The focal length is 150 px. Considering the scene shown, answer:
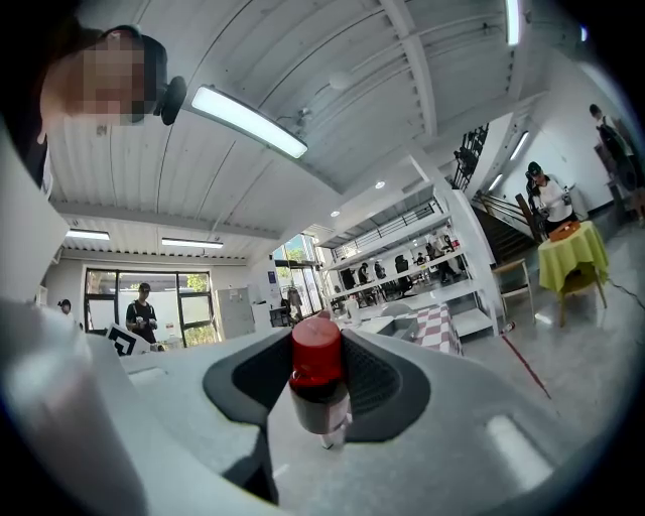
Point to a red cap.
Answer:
[316, 353]

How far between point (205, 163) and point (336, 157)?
181.9cm

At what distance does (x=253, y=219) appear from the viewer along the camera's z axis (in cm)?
294.3

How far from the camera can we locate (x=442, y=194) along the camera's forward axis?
1.504 m

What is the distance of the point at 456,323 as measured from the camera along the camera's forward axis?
1.442m

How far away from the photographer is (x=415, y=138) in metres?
1.873

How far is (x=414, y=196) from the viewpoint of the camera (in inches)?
66.26

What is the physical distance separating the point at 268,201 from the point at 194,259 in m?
3.020

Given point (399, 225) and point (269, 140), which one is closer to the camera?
point (269, 140)

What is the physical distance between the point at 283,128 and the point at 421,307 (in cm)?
231.3

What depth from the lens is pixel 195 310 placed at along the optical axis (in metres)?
3.466

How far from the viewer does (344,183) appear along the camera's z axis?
270.7 cm

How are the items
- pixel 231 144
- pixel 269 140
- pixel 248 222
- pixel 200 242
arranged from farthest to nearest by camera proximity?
pixel 248 222 → pixel 200 242 → pixel 231 144 → pixel 269 140

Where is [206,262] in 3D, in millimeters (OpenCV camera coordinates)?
(-3315, 213, 3839)

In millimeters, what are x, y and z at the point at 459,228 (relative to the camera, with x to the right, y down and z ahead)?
(1661, -323, 1439)

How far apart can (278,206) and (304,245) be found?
3.516 m

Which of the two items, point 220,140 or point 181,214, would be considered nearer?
point 220,140

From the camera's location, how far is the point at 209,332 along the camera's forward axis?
3530mm
